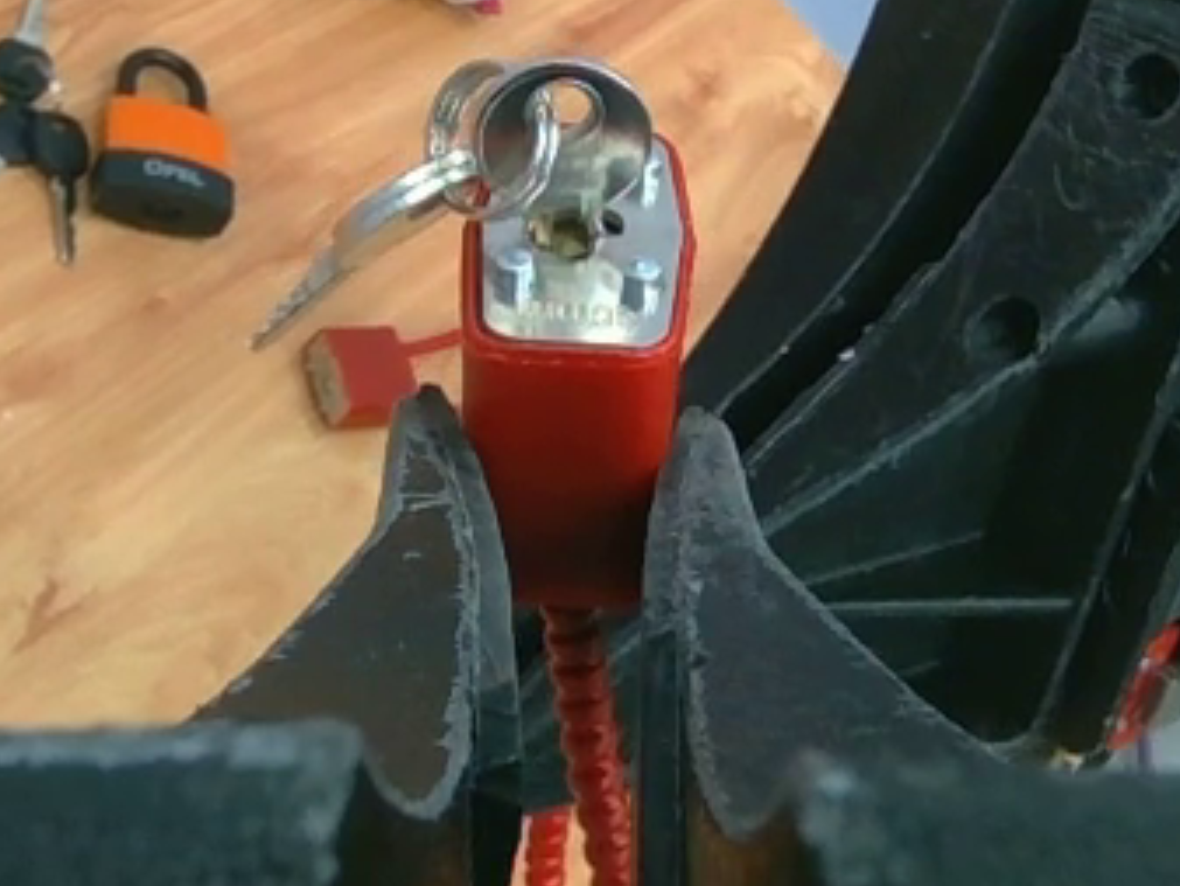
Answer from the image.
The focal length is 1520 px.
Teleop here, how wide is the orange padlock so I can set the jaws, in millimetres? Answer: Around 41mm
Measure how far the key @ 1,131 and the orange padlock @ 166,159 are from each other. [millimetres] Answer: Around 54mm
